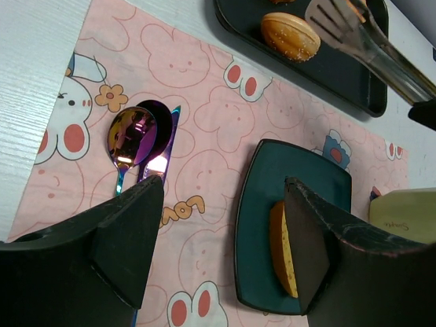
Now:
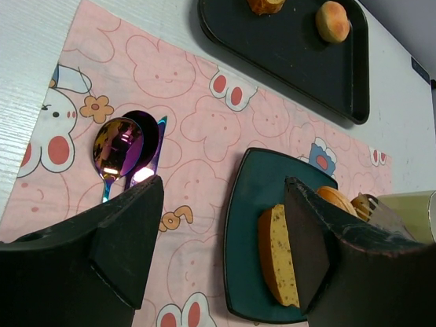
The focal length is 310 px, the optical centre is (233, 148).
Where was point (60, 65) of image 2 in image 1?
[75, 54]
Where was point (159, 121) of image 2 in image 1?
[172, 111]
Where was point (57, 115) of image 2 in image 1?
[73, 103]
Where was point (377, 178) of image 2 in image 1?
[392, 172]
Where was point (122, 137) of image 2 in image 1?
[136, 126]
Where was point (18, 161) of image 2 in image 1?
[35, 148]
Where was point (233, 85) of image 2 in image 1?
[248, 75]
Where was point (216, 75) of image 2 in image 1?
[230, 65]
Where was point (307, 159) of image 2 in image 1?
[321, 152]
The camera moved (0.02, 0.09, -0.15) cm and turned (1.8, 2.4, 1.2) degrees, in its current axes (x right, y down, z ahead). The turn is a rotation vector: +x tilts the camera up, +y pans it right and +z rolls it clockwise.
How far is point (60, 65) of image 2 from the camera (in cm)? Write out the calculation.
In image 1: (75, 54)
Lens distortion: small
With the camera's turn undone = (75, 54) rotated by (-1.8, -2.4, -1.2) degrees = (58, 66)
Shift in x = 58 - 60 = -2 px, too small to triangulate
Depth by eye: about 25.4 cm
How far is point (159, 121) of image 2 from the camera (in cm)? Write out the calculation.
In image 1: (172, 111)
Lens distortion: small
With the camera's turn undone = (172, 111) rotated by (-1.8, -2.4, -1.2) degrees = (158, 122)
Shift in x = 158 - 159 = -1 px, too small to triangulate
Depth by eye: about 30.0 cm
